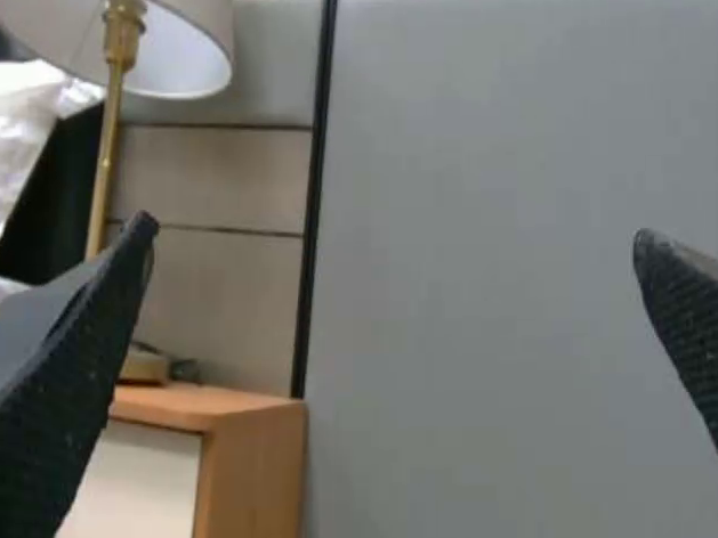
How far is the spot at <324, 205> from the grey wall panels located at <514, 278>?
About 280 mm
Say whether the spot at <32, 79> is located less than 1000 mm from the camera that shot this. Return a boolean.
True
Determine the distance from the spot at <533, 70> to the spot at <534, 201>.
About 140 mm
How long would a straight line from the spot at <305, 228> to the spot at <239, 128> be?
About 165 mm
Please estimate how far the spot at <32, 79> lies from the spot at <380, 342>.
About 598 mm
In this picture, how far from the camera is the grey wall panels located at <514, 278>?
About 741 mm
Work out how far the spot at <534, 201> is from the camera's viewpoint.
About 745 mm
